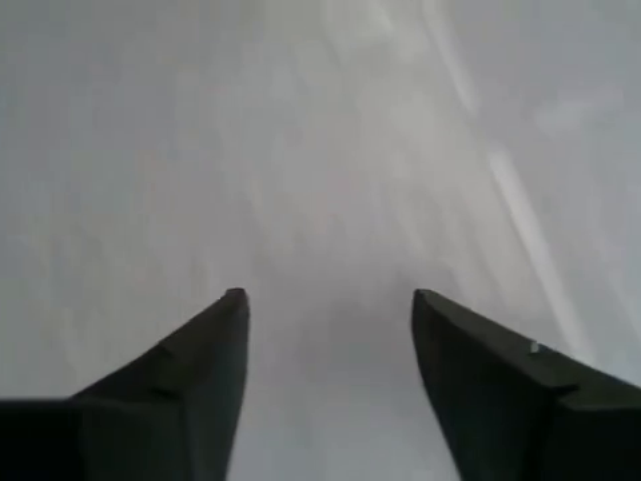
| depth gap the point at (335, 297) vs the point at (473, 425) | 10.6 cm |
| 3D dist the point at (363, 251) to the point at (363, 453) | 8.2 cm |
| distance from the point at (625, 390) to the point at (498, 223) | 11.9 cm |
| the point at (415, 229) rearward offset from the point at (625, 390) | 11.8 cm |
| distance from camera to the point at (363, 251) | 18.6 cm |
